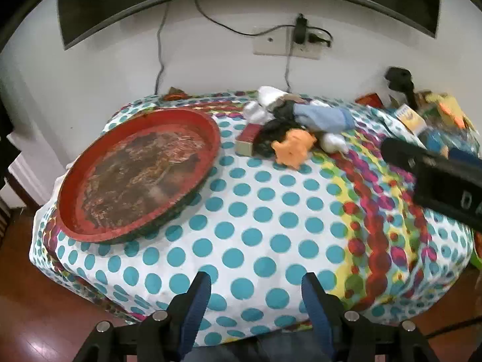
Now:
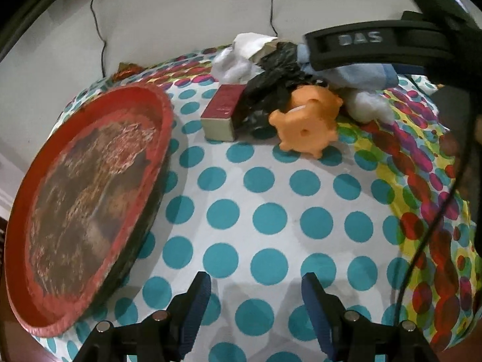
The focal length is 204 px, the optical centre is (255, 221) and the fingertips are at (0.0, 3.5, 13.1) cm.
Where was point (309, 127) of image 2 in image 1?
[292, 151]
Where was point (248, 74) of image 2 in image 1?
[265, 118]
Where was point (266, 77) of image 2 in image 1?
[275, 122]
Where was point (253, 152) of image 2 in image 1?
[261, 163]
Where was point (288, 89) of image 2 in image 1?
[285, 130]
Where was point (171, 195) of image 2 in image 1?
[213, 178]
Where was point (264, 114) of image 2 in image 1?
[269, 142]
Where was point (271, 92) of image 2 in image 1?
[276, 131]
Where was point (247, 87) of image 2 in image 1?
[263, 127]
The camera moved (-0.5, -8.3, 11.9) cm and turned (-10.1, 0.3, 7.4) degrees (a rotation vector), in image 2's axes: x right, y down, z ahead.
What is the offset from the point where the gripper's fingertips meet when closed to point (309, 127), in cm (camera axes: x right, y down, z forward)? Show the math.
In image 1: (292, 151)
Lens distortion: too large to triangulate
Estimated depth: about 13.4 cm
Right of the camera: about 3.9 cm
Down from the camera: about -6.8 cm
From the fingertips = (right, down, depth) - fingertips = (3.9, -6.8, 13.4) - (0.0, 3.5, 13.1) = (3.9, -10.3, 0.3) cm
Between the fingers? no
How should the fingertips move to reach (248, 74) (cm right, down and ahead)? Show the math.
In image 1: (265, 118)
Lens distortion: too large to triangulate
Estimated depth: about 17.3 cm
Right of the camera: about -0.8 cm
Down from the camera: about -15.3 cm
From the fingertips = (right, down, depth) - fingertips = (-0.8, -15.3, 17.3) - (0.0, 3.5, 13.1) = (-0.8, -18.8, 4.2) cm
Between the fingers? no
